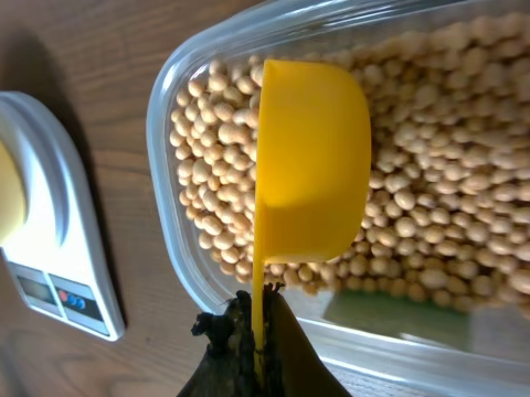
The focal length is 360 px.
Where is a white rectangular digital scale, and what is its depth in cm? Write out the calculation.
Position in the image: (54, 253)
Edge pixels: (8, 92), (78, 328)
Size in the image = √((78 - 8)² + (328 - 92)²) = 246 px
Physical size ≈ 22.0 cm
Distance = focal length × physical size / size in the image = 360 × 22.0 / 246 = 32.2 cm
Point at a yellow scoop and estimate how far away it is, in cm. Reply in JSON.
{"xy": [314, 141], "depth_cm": 9.8}
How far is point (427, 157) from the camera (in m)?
0.108
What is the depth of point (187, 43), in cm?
12.2
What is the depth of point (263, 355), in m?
0.068
